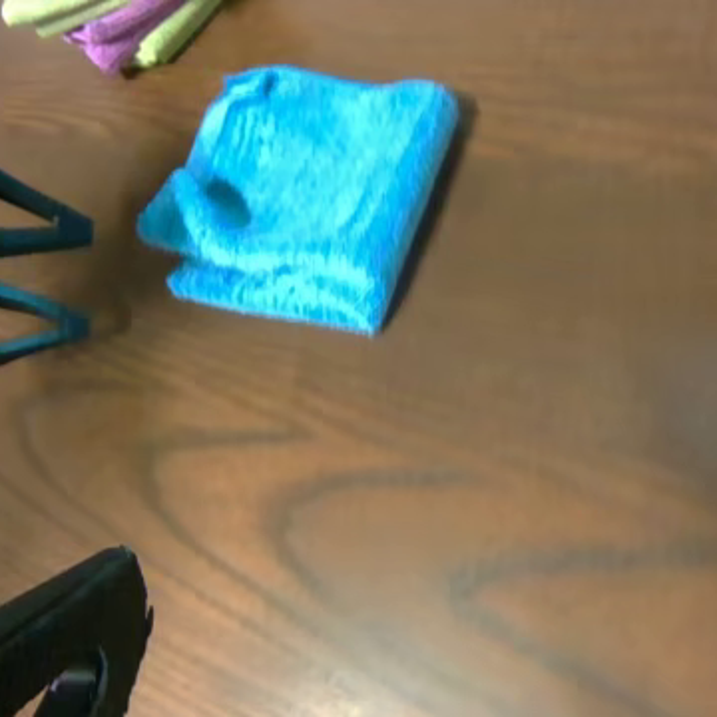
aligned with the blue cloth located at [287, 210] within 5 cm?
No.
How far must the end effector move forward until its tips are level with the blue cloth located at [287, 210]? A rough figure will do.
Approx. 29 cm.
